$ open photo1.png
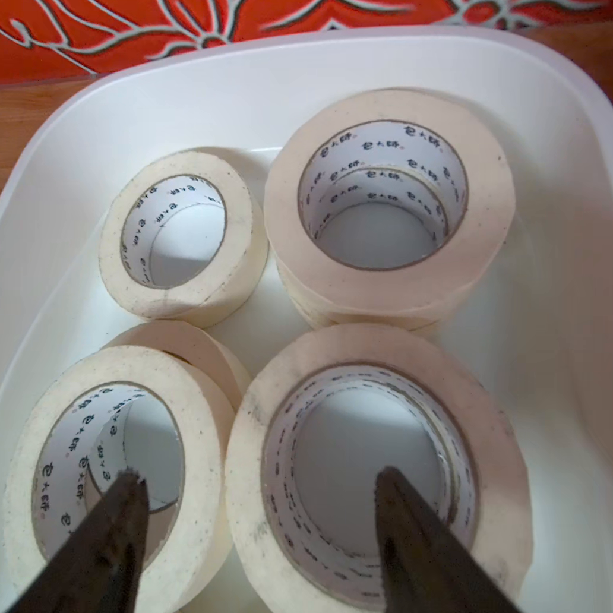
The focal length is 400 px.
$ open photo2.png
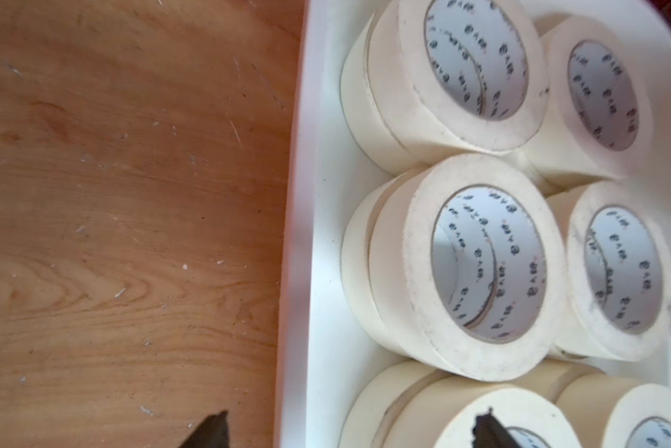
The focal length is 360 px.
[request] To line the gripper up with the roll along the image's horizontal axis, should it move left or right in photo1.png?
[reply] left
